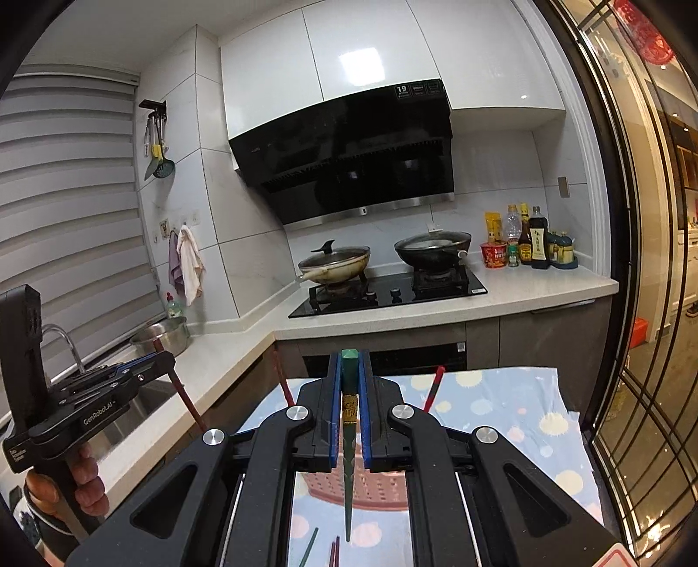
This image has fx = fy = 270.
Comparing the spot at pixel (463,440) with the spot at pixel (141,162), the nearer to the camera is the spot at pixel (463,440).
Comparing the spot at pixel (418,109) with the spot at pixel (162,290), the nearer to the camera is the spot at pixel (418,109).
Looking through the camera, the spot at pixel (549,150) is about 90.0 centimeters away.
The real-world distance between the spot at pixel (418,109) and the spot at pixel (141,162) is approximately 125.4 centimeters.
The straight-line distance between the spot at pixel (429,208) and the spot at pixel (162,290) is 136.4 centimeters.
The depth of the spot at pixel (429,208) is 126.2 centimeters.
